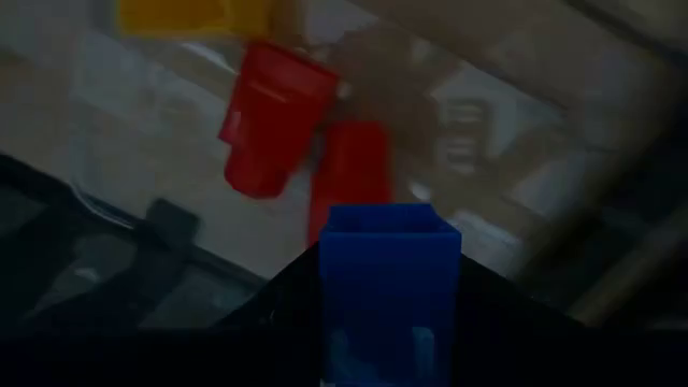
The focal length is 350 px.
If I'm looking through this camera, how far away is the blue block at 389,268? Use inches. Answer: 3.0
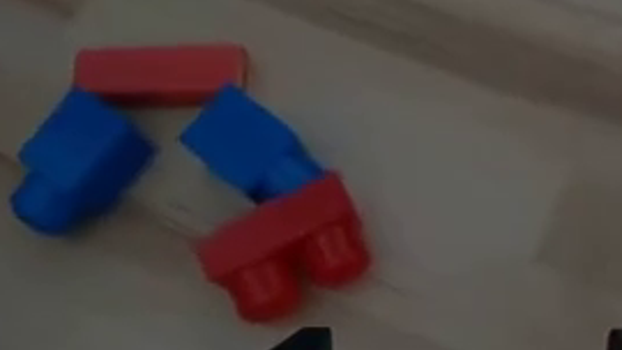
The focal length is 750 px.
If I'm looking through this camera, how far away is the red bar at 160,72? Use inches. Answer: 13.6
